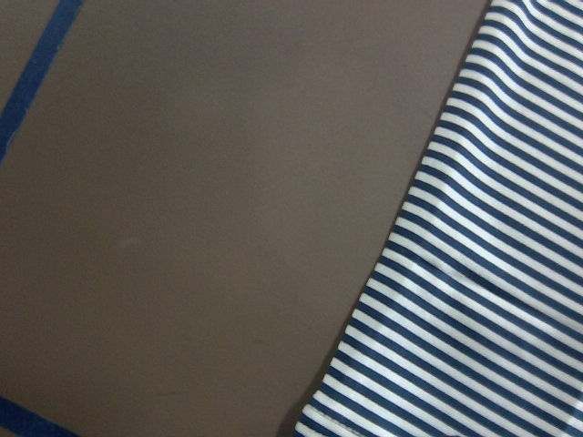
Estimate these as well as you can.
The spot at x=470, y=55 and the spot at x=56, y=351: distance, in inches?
7.8 in
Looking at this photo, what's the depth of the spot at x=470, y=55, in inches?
6.6 in
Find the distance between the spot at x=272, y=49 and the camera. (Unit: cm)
17.2 cm
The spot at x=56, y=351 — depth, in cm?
16.3 cm
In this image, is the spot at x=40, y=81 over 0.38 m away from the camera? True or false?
False
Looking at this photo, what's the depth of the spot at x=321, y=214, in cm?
16.5 cm
